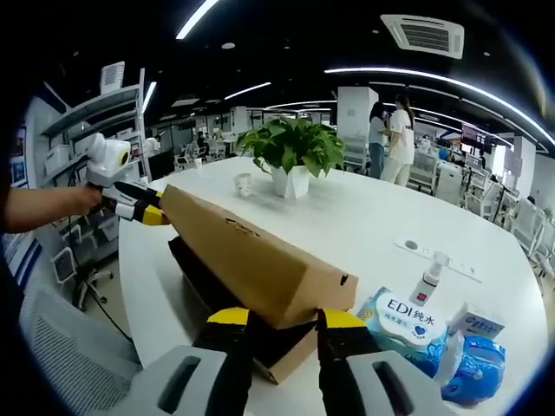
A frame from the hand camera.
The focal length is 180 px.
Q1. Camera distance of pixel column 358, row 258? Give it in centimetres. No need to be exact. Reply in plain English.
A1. The distance between the lens and pixel column 358, row 258 is 38 centimetres.

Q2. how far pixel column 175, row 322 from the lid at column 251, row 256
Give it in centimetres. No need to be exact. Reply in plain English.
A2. The segment joining pixel column 175, row 322 and the lid at column 251, row 256 has a length of 26 centimetres.

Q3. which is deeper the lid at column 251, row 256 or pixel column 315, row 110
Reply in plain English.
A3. Between the lid at column 251, row 256 and pixel column 315, row 110, the object deeper in the scene is pixel column 315, row 110.

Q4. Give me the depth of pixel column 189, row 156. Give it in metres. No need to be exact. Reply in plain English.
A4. In camera coordinates, pixel column 189, row 156 has a depth of 4.55 metres.

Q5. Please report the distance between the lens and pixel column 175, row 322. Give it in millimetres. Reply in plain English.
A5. The estimated depth of pixel column 175, row 322 from the camera is 233 millimetres.

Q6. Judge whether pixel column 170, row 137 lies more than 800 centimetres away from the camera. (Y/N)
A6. N

